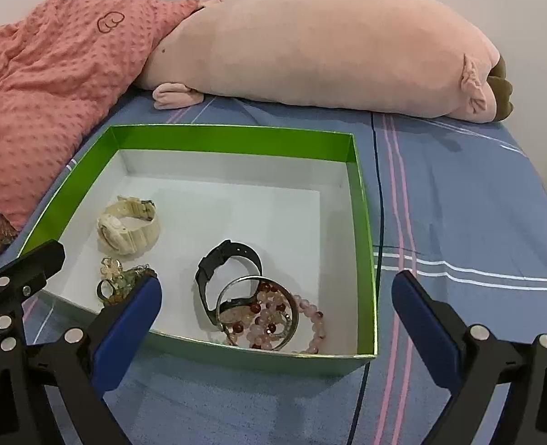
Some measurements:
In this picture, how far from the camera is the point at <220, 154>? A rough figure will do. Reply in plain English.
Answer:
The depth is 289 mm.
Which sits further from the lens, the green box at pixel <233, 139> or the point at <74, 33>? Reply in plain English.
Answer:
The point at <74, 33> is more distant.
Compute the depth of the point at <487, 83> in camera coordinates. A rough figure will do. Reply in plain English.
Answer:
Approximately 366 mm.
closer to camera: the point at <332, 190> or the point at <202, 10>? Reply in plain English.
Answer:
The point at <332, 190> is the nearer one.
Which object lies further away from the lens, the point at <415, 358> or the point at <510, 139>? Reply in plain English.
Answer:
Probably the point at <510, 139>.
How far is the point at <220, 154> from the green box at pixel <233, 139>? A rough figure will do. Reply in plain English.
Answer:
About 25 mm, straight-line.
